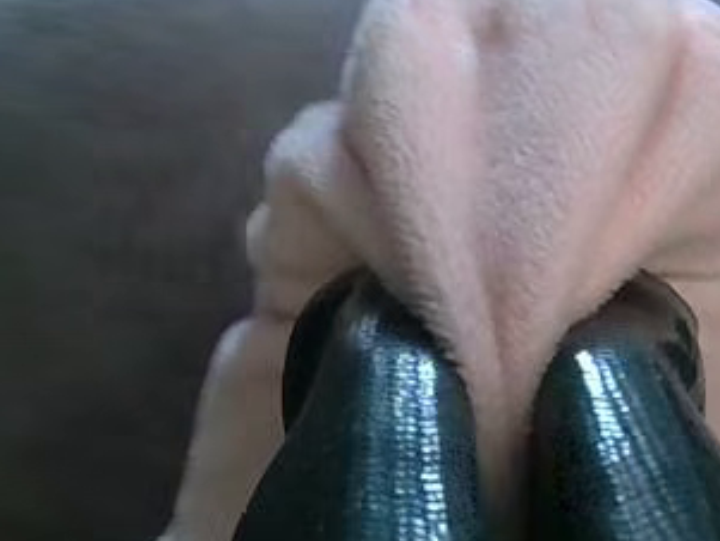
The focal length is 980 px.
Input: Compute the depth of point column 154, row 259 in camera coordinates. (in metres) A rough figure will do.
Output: 0.24
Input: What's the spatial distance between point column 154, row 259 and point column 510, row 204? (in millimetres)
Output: 176
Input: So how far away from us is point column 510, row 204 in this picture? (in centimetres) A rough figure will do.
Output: 8
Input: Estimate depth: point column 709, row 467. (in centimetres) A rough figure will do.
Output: 6
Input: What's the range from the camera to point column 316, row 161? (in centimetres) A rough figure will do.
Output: 8
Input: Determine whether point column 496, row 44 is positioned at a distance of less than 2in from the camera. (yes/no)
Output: No
